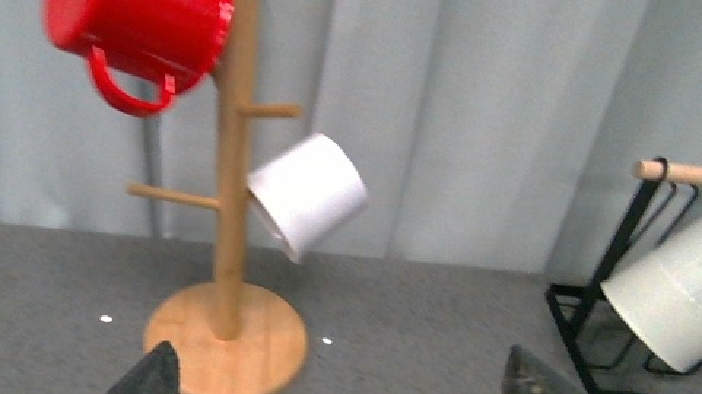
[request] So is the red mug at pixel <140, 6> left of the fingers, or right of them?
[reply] Going by the photo, left.
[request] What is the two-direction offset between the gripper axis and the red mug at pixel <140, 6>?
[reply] Move the gripper 7.4 cm left and 3.4 cm up.
